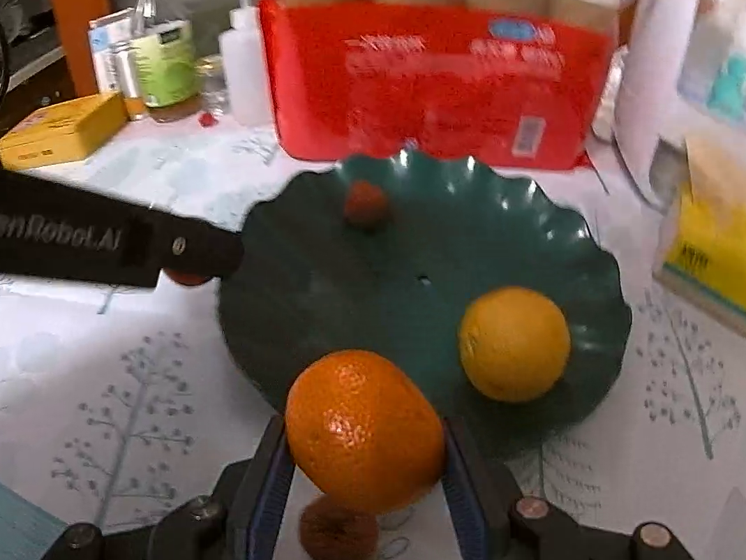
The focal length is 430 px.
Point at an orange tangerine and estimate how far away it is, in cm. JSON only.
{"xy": [364, 431], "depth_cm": 9.2}
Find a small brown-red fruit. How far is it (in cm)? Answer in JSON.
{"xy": [363, 203], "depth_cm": 27.1}
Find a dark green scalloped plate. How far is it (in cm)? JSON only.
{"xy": [336, 288], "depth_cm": 25.1}
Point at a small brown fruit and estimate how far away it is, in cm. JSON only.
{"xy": [338, 536], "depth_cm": 14.4}
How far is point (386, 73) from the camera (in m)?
0.275
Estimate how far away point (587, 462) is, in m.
0.183
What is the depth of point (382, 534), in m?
0.167
